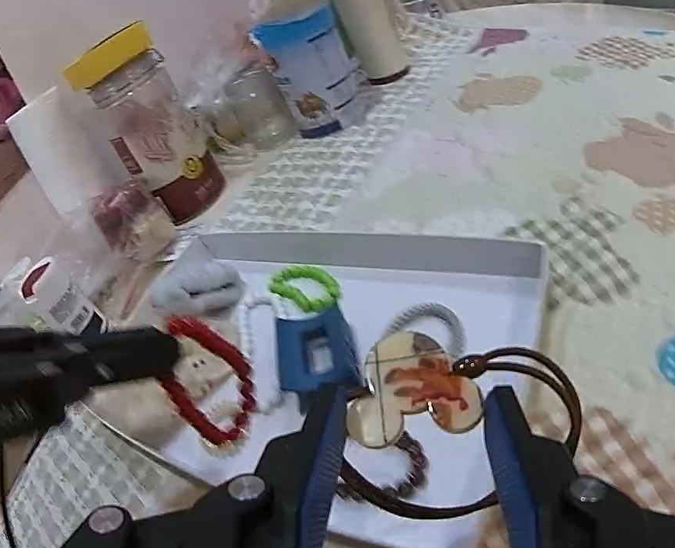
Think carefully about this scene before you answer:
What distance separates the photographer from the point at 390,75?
668 millimetres

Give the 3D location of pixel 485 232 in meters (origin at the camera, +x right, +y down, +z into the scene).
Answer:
(0.118, -0.034, 0.368)

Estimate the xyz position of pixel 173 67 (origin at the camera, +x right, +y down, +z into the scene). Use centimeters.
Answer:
(-27.8, -33.3, 69.6)

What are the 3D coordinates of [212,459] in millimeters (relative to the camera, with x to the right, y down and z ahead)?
(-90, 127, 306)

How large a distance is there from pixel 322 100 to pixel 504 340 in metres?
0.41

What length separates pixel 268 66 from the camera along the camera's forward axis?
0.57m

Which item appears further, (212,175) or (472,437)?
(212,175)

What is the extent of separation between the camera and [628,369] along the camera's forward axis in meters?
0.24

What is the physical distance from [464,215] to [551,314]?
135 mm

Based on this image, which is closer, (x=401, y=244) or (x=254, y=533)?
(x=254, y=533)

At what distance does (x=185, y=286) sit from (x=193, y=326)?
0.18 meters

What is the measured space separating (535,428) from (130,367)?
20.7 cm

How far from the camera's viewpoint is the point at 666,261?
277 millimetres

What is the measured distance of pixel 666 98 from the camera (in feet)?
1.34

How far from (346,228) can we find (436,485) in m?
0.26

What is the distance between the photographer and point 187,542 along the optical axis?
67mm

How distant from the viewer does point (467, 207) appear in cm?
39.9

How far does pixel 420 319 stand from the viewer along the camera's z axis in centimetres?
32.6

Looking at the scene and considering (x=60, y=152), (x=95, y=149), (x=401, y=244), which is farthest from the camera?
(x=95, y=149)

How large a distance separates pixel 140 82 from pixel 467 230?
1.328 feet

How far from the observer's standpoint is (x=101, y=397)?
1.103 feet

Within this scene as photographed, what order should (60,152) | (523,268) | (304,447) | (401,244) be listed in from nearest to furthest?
(304,447) < (523,268) < (401,244) < (60,152)

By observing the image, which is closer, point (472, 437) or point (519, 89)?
point (472, 437)
